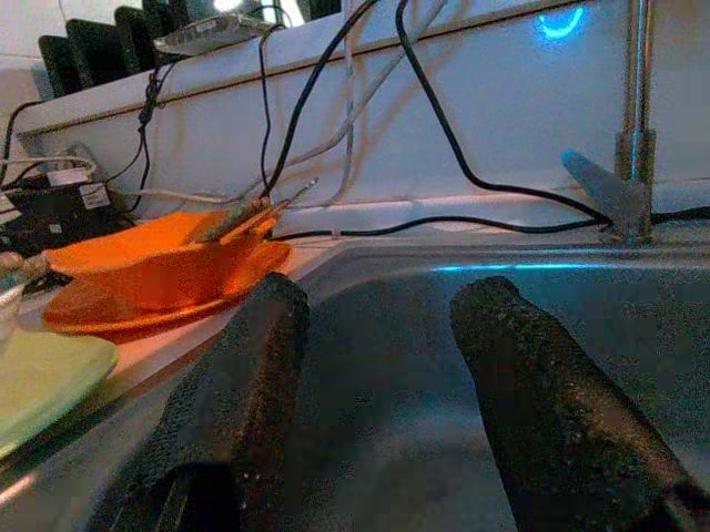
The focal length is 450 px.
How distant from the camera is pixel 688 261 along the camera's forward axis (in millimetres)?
314

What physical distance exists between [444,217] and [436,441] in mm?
213

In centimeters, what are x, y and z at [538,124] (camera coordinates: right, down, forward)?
(16.4, -12.0, 39.3)

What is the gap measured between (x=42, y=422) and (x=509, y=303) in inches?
8.79

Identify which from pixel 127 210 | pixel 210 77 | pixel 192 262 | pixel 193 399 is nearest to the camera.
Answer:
pixel 193 399

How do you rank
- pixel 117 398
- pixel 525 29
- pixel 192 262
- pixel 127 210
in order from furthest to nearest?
pixel 127 210
pixel 525 29
pixel 192 262
pixel 117 398

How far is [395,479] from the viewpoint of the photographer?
36.9cm

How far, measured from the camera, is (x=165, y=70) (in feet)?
1.772

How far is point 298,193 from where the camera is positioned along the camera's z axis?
530 mm

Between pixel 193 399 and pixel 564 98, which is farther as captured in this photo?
pixel 564 98

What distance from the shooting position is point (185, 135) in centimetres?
57.6

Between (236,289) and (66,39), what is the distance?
63.7 cm

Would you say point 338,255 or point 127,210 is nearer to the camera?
point 338,255

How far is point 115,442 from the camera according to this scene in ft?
0.688

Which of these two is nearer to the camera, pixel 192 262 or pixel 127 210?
pixel 192 262

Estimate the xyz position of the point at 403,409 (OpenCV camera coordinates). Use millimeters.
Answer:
(45, 133, 397)

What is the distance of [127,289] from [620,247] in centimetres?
36.6

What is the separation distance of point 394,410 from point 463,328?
1.041ft

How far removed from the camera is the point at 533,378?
7.0cm

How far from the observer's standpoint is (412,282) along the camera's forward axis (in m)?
0.383

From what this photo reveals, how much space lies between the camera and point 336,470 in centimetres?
35.3

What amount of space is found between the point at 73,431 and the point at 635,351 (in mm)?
369

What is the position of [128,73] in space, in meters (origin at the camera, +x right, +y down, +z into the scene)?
(-0.337, -0.282, 0.670)
